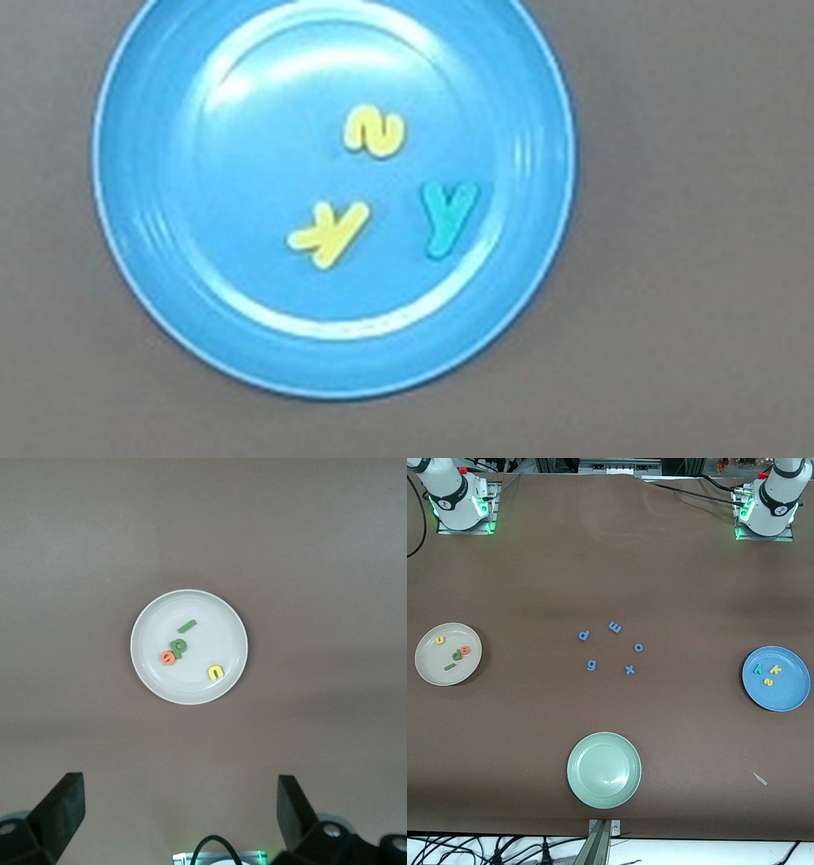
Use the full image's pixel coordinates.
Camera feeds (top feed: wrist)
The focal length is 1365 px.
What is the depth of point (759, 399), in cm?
60.6
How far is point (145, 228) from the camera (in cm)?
56.9
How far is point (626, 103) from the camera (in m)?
0.584
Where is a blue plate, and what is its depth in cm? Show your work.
Location: (194, 263)
Opposite edges: (93, 157), (577, 157)
Span in the image = 577 - 93 = 484 px
Real span ≈ 19.9 cm
Depth = focal length * real span / span in the image = 1365 * 19.9 / 484 = 56.1 cm
